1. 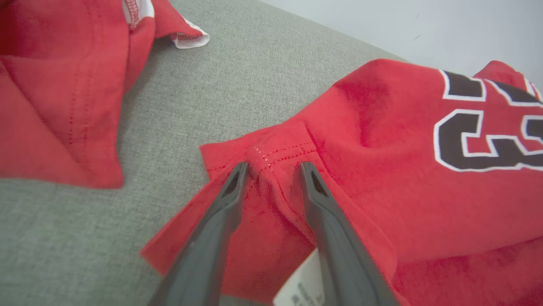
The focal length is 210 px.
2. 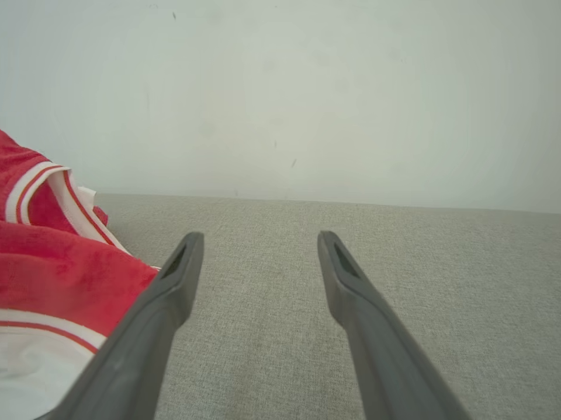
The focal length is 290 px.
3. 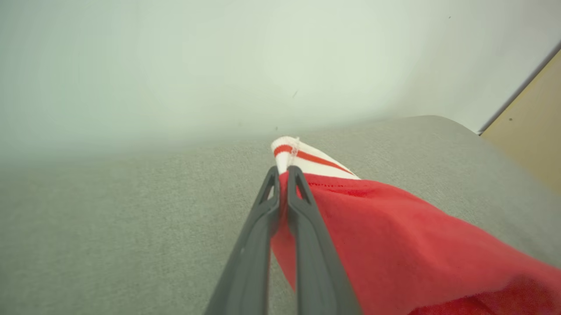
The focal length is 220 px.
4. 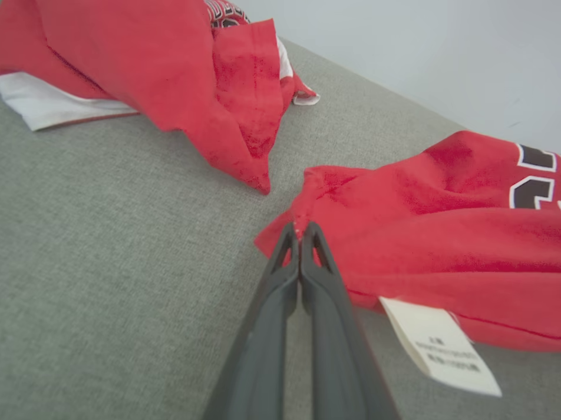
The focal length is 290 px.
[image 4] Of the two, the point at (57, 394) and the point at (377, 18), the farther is the point at (377, 18).
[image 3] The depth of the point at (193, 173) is 24 centimeters.
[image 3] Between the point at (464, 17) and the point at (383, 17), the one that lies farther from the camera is the point at (464, 17).
